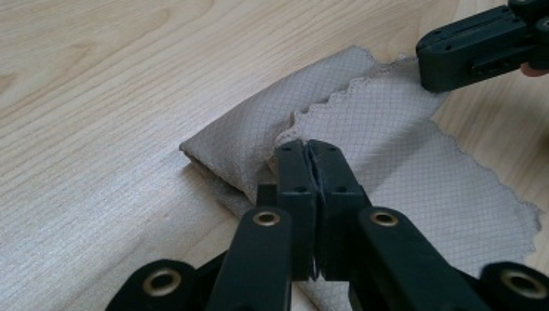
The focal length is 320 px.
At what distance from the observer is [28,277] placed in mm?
107

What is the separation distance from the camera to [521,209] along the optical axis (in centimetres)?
17.2

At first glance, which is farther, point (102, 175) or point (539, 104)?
point (539, 104)

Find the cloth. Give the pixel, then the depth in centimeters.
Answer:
(418, 165), 16.3 centimeters

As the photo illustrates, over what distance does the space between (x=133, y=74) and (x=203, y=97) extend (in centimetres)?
3.5

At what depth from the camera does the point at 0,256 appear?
0.354ft

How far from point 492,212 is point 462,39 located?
0.090 meters

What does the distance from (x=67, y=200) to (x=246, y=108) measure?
0.077 metres

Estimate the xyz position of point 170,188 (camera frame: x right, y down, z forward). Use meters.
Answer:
(-0.043, 0.014, 0.134)

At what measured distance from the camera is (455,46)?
132 mm

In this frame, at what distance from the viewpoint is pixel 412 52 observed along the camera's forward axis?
21.8 centimetres

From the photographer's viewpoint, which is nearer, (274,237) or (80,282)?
(274,237)

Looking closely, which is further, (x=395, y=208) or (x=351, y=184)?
(x=395, y=208)

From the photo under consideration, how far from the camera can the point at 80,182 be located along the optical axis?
0.411ft

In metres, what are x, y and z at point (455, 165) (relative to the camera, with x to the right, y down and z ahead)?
(0.097, 0.005, 0.172)

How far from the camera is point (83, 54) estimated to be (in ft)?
0.498

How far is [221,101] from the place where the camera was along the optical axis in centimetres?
16.0

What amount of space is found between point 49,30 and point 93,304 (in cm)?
13.0
